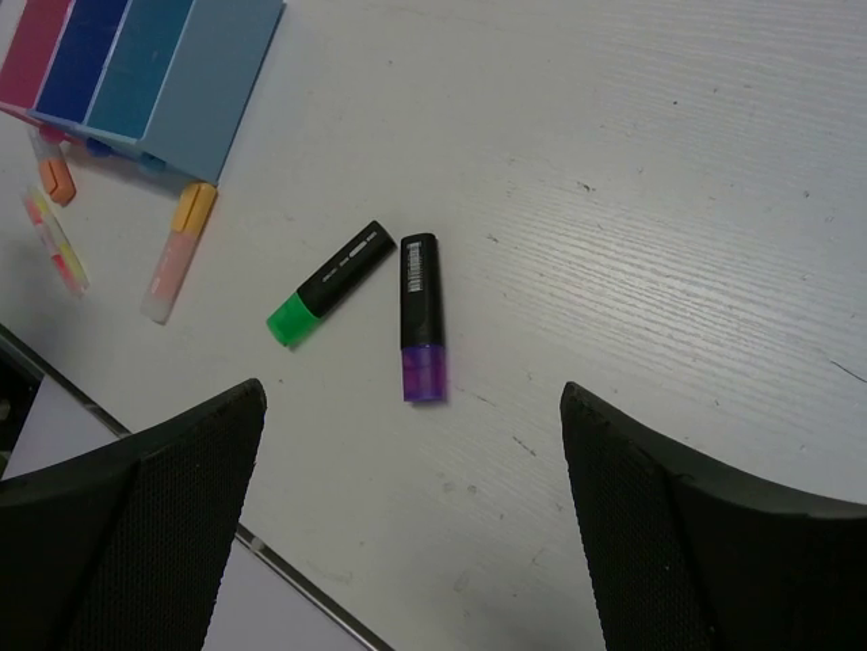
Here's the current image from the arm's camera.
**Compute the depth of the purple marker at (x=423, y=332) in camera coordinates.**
Approx. 0.320m

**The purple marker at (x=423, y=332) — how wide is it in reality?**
Approx. 0.025m

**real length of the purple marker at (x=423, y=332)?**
Approx. 0.104m

